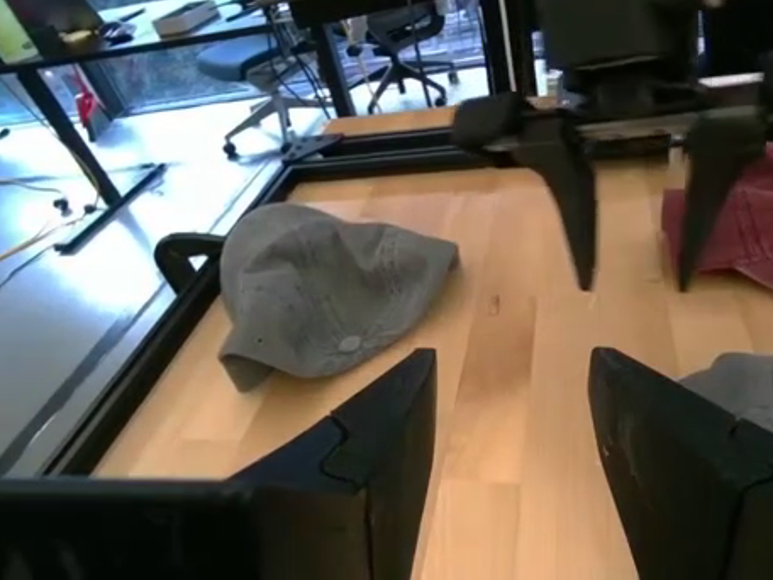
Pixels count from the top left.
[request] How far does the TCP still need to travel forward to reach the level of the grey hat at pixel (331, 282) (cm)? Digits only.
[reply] 31.4
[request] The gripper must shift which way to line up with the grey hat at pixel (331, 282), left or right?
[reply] left
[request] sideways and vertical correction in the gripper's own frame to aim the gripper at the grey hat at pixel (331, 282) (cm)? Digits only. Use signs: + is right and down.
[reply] -11.3, 9.6
